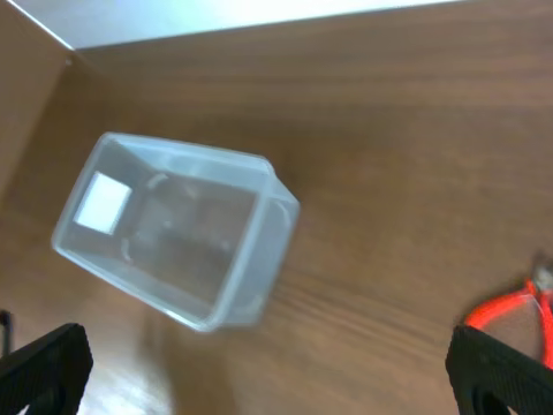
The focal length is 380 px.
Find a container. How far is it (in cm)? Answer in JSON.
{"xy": [177, 220], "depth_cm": 56.4}
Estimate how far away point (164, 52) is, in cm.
74.7
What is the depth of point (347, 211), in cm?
43.6
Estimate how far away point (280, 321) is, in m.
0.428
